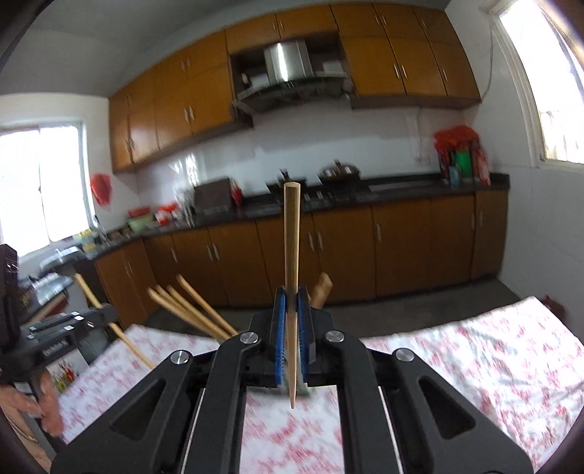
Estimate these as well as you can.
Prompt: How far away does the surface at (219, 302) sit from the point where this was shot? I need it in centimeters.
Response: 174 cm.

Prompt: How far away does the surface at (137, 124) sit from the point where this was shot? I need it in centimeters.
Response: 163 cm.

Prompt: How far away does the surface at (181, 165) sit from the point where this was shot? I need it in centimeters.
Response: 208 cm.

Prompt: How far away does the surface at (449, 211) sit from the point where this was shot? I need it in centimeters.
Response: 122 cm.

